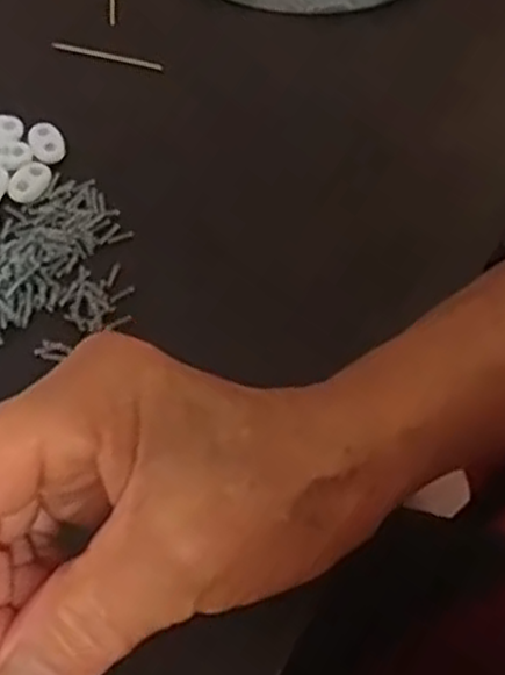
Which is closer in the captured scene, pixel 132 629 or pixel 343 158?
pixel 132 629

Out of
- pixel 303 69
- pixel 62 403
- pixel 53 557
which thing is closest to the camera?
pixel 62 403

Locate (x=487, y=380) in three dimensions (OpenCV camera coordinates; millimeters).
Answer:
(68, 12, 259)

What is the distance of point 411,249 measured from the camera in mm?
438

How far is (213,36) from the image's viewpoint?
43.3 cm

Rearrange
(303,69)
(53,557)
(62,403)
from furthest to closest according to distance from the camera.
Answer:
1. (303,69)
2. (53,557)
3. (62,403)

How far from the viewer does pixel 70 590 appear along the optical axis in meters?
0.199

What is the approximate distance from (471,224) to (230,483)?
0.280 m

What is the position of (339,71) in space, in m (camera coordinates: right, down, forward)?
(0.044, -0.134, 0.423)

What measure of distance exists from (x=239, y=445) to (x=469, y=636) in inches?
11.43

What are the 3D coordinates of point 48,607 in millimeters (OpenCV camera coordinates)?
(-47, 61, 201)

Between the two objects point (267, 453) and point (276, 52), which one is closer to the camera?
point (267, 453)

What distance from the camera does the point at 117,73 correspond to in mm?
425

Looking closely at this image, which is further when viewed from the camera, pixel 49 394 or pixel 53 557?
pixel 53 557

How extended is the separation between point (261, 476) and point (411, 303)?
262 mm

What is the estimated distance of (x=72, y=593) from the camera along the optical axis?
0.651 ft

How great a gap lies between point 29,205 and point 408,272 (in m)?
0.192

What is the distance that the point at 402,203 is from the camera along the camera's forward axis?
0.433 metres

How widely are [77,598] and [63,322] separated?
6.62 inches

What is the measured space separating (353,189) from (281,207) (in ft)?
0.123

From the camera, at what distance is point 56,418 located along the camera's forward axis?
0.191 metres

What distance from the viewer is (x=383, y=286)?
44.5 cm

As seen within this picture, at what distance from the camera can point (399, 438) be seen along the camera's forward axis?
225 millimetres
